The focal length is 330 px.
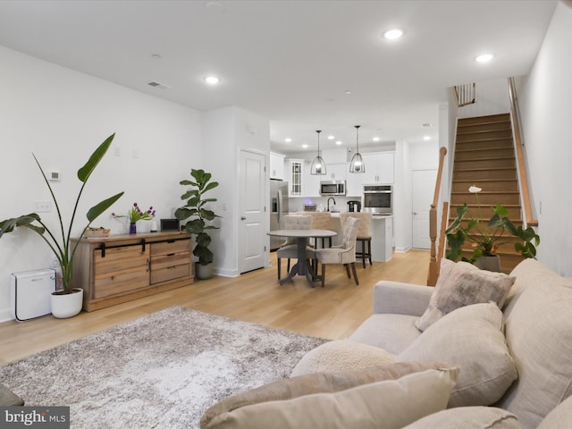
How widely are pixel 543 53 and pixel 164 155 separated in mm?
4799

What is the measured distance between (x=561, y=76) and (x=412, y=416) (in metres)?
3.30

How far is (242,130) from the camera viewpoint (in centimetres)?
555

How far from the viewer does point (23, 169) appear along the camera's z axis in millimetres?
3496

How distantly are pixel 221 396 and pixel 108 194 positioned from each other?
3297mm

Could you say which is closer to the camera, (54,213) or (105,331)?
(105,331)

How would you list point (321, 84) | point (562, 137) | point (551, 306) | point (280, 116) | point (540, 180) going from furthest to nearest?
point (280, 116)
point (321, 84)
point (540, 180)
point (562, 137)
point (551, 306)

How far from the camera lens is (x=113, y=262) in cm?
388

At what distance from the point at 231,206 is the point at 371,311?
2.78 metres

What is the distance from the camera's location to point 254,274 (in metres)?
5.51

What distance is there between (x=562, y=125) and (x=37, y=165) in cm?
505

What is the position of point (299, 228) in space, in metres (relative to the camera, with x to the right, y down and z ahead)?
(0.23, 0.23, 5.51)

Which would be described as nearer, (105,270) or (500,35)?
(500,35)

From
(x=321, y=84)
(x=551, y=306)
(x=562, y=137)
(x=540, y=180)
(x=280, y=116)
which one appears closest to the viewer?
(x=551, y=306)

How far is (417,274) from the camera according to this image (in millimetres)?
5559

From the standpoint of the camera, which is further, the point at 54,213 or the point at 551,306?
the point at 54,213

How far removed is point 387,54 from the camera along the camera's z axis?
3520 mm

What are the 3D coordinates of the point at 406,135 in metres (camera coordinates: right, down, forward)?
(2.76, -1.82, 7.62)

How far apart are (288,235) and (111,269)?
7.29 feet

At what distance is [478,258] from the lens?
2.60 meters

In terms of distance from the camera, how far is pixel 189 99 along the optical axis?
5.03m

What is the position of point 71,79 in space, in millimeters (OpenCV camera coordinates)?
(-2532, -1595, 3912)

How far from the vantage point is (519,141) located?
4.70m
